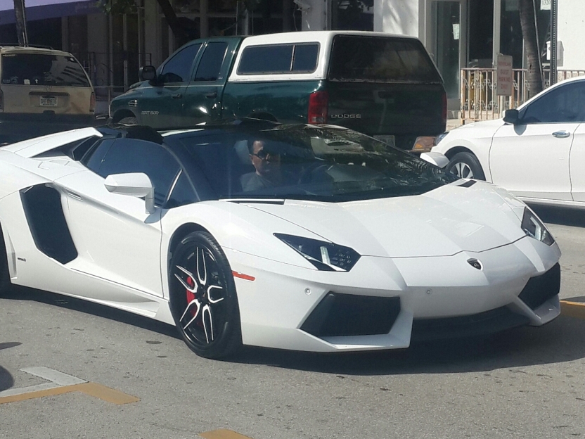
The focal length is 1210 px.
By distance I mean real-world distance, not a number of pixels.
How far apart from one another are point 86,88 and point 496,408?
51.8 ft

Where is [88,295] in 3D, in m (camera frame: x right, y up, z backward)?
(-1.27, -0.47, -7.49)

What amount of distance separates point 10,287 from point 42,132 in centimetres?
1233

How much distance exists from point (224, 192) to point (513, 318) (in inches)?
67.9

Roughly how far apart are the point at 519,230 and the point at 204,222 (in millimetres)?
1752

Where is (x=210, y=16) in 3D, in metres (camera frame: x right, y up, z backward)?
(-2.08, 5.14, -30.62)

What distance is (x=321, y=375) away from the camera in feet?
20.4

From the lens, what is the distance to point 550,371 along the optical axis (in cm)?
627

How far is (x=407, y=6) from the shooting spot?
24260 millimetres

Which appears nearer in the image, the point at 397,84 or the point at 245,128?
the point at 245,128

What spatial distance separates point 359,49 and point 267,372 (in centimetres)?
888

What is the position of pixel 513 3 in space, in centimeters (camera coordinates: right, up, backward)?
(419, 409, -2301)

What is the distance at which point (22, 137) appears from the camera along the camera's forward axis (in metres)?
20.3

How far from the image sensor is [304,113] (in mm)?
14357

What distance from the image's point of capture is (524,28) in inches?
673

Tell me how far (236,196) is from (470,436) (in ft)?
7.03

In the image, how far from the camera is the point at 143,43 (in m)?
32.8

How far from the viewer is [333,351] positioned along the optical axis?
238 inches

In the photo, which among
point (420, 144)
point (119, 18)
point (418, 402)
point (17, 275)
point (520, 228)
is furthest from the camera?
point (119, 18)

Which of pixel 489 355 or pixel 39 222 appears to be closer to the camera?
pixel 489 355

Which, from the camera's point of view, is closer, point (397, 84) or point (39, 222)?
point (39, 222)

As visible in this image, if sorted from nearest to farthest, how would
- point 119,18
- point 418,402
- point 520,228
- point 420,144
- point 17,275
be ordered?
point 418,402, point 520,228, point 17,275, point 420,144, point 119,18

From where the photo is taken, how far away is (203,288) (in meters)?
6.49
